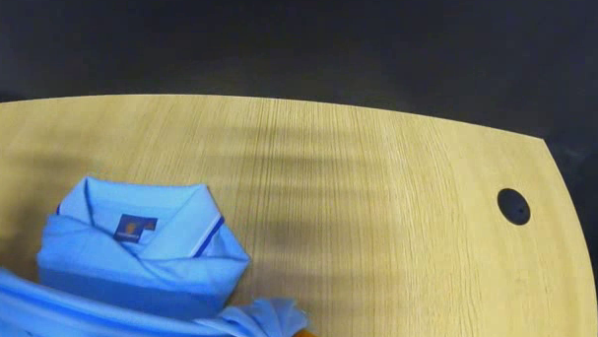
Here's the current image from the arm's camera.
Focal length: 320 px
hey which is further back, pixel (67, 29) or pixel (12, 270)
pixel (67, 29)
Need depth of pixel (275, 128) from the camera. (in centimetres) A rough figure will do. Just the number.
38
How far from the camera would you say pixel (273, 333) is in centimetres? A rough figure will do. Just the number.
12
Which is closest to the camera between pixel (504, 85) and pixel (81, 321)?
pixel (81, 321)
Find out if pixel (434, 303) is farther than 40 cm from the camera
True or false?
False.
